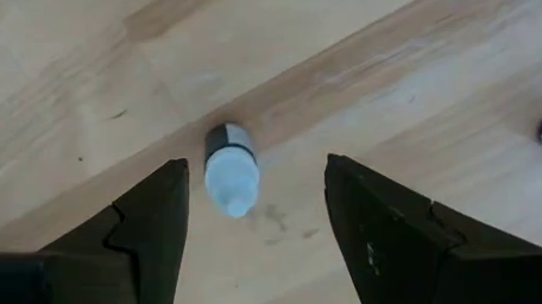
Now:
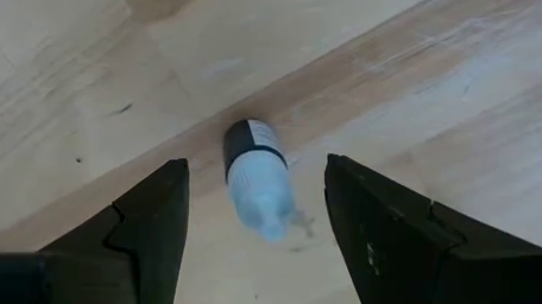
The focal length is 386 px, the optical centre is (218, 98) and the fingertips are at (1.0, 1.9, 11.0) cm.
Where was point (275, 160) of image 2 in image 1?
[246, 157]
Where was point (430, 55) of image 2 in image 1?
[379, 69]
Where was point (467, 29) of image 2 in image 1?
[409, 47]
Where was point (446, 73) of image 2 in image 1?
[394, 84]
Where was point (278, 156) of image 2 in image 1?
[249, 153]
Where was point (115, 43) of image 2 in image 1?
[113, 58]
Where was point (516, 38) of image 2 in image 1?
[451, 55]
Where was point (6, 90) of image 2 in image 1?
[20, 98]
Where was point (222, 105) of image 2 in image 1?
[204, 111]
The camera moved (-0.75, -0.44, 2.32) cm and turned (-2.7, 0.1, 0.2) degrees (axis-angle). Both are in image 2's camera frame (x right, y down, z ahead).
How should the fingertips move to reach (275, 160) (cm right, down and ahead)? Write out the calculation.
In image 1: (246, 157)
Lens distortion: small
Corrected for the turn = (246, 157) rotated by (2.7, -0.1, -0.2) degrees = (245, 138)
Parallax in x = 245 − 275 = -30 px
Pixels from centre = 245 − 218 = 27 px
Depth = (focal length × move right − pixels from centre × move ahead) / parallax = (386 × (-0.75) − 27 × 2.32) / (-30) = (-289.5 − 62.64) / (-30) = -352.14 / (-30) = 11.7 cm
Right of the camera = (x − centre x) × depth / focal length = (275 − 218) × 11.7 / 386 = 1.7 cm
Down from the camera = (y − centre y) × depth / focal length = (160 − 98) × 11.7 / 386 = 1.9 cm
From the fingertips = (right, down, depth) − fingertips = (1.7, 1.9, 11.7) − (1.0, 1.9, 11.0) = (0.7, 0.0, 0.7) cm
Between the fingers? maybe
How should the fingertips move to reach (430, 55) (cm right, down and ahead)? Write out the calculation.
In image 1: (379, 69)
Lens distortion: small
Corrected for the turn = (379, 69) rotated by (2.7, -0.1, -0.2) degrees = (379, 50)
Parallax in x = 379 − 430 = -51 px
Pixels from centre = 379 − 218 = 161 px
Depth = (focal length × move right − pixels from centre × move ahead) / parallax = (386 × (-0.75) − 161 × 2.32) / (-51) = (-289.5 − 373.52) / (-51) = -663.02 / (-51) = 13.0 cm
Right of the camera = (x − centre x) × depth / focal length = (430 − 218) × 13.0 / 386 = 7.1 cm
Down from the camera = (y − centre y) × depth / focal length = (55 − 98) × 13.0 / 386 = -1.4 cm
From the fingertips = (right, down, depth) − fingertips = (7.1, -1.4, 13.0) − (1.0, 1.9, 11.0) = (6.1, -3.3, 2.0) cm
Between the fingers? no
